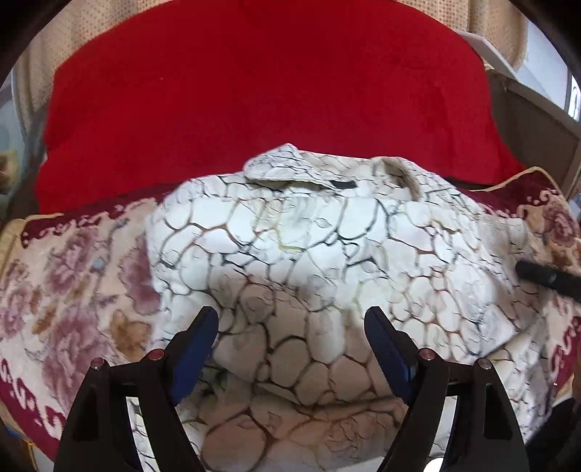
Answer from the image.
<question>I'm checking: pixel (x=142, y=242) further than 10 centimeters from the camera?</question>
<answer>yep</answer>
